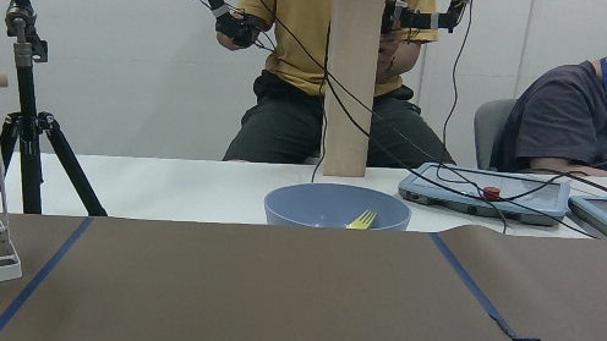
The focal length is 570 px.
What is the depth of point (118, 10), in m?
2.347
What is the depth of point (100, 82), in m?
2.447
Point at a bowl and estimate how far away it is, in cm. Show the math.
Pixel: (307, 204)
Endpoints: (264, 203), (409, 208)
Size in the image = sqrt((409 - 264)^2 + (208 - 203)^2) = 145 px
Physical size ≈ 19.6 cm
Depth = focal length * physical size / size in the image = 570 * 19.6 / 145 = 77.0 cm
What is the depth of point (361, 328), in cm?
46.0
